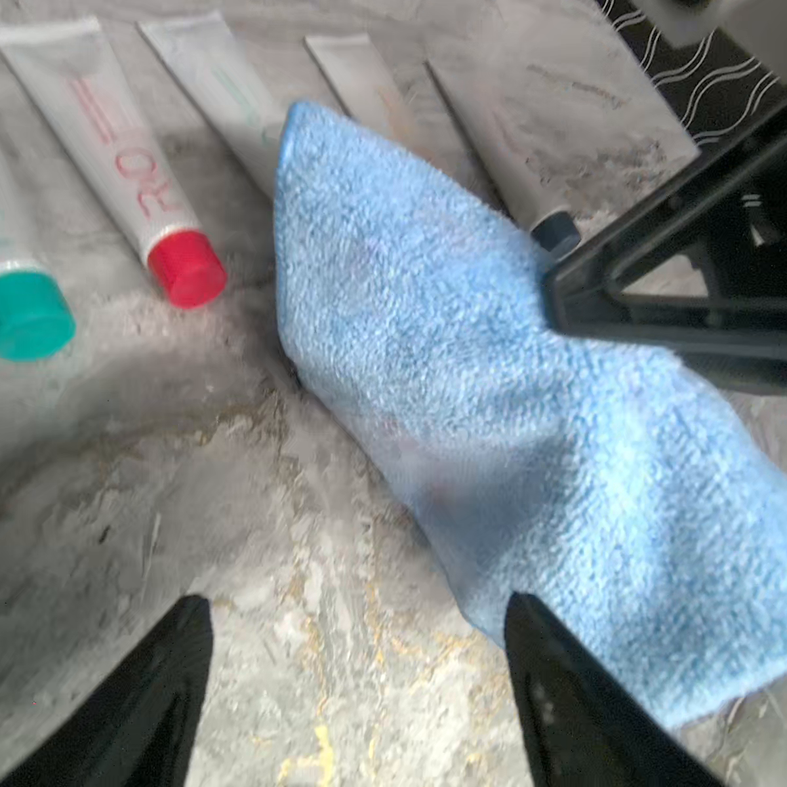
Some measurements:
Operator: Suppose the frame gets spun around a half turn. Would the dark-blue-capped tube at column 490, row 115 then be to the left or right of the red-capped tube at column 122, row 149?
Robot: left
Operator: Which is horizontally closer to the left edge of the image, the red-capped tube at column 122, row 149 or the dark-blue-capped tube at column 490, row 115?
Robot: the red-capped tube
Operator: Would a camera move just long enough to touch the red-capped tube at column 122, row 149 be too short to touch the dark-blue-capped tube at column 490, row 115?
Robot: yes
